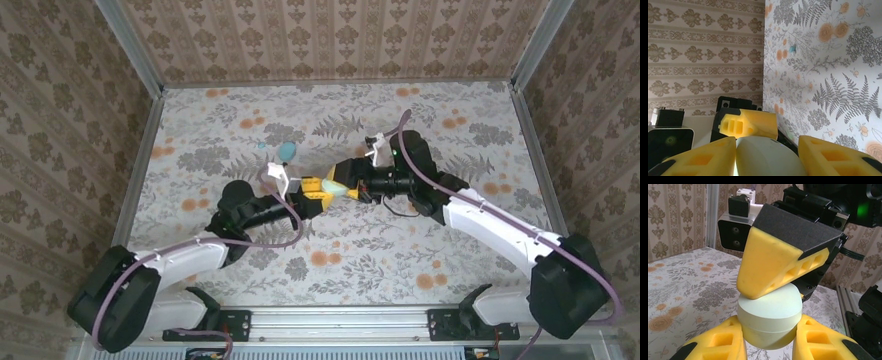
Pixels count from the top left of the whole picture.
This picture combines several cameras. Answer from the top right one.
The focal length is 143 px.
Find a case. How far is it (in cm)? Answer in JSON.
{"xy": [765, 157], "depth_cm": 7.5}
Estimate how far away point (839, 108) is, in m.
0.29
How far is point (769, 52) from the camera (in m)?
0.58
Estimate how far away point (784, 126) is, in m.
0.51
